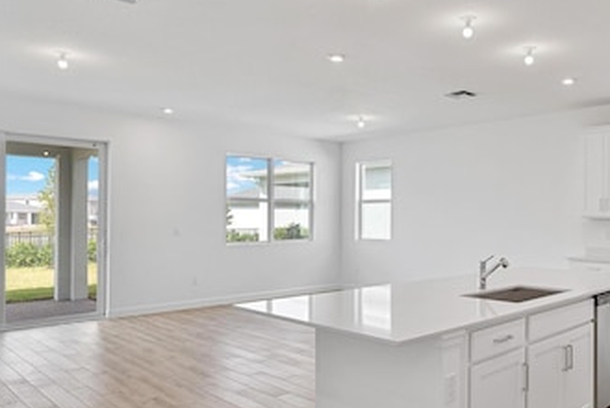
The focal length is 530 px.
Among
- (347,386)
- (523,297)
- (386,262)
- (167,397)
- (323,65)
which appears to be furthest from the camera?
(386,262)

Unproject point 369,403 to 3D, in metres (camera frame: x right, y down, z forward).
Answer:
(0.31, 0.92, 2.38)

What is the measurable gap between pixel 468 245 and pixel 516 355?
16.7ft

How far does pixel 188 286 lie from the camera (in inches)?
310

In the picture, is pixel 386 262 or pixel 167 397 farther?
pixel 386 262

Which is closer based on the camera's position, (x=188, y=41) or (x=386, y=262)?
(x=188, y=41)

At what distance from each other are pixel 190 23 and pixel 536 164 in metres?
4.71

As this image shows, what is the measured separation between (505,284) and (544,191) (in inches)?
142

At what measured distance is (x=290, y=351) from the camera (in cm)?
528

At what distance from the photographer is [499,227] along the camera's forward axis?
7.02 meters

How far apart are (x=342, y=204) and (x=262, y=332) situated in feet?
13.0

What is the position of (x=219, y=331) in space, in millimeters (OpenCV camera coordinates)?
(-950, 1490, 6302)

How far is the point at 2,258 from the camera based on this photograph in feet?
21.5

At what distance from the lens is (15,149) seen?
676 centimetres

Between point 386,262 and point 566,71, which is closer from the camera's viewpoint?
point 566,71

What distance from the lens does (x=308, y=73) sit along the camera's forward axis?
201 inches

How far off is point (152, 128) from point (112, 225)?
142cm

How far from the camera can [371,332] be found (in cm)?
204

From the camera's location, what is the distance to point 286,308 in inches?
102

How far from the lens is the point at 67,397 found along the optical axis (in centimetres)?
412

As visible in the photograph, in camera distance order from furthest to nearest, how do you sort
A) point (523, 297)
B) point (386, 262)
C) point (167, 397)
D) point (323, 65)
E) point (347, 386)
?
point (386, 262)
point (323, 65)
point (167, 397)
point (523, 297)
point (347, 386)

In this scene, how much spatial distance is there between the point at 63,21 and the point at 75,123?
3224 mm

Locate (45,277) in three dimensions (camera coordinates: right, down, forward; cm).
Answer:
(-313, 92, 698)
